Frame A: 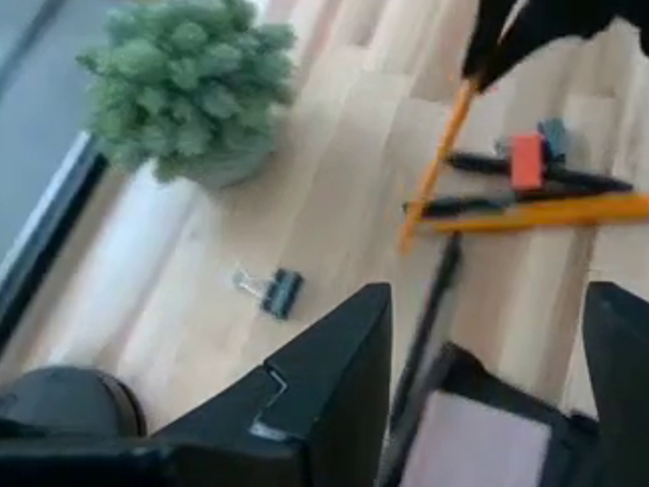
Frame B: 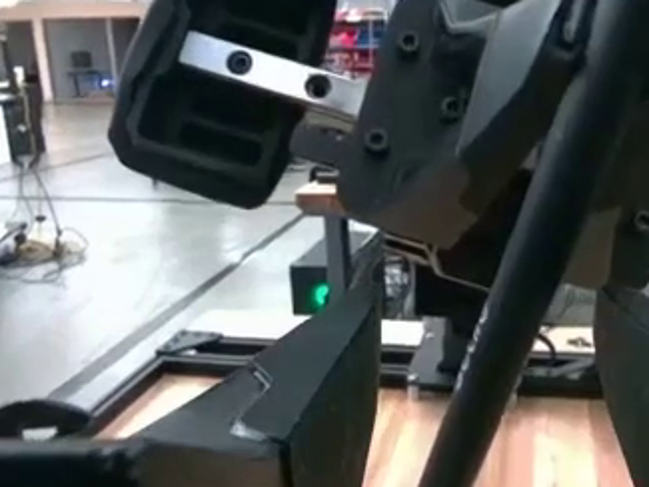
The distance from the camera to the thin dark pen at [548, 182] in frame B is 3.7 inches.
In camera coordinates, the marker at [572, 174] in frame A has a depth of 17.4 inches.
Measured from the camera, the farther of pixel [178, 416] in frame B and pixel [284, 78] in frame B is pixel [284, 78] in frame B.
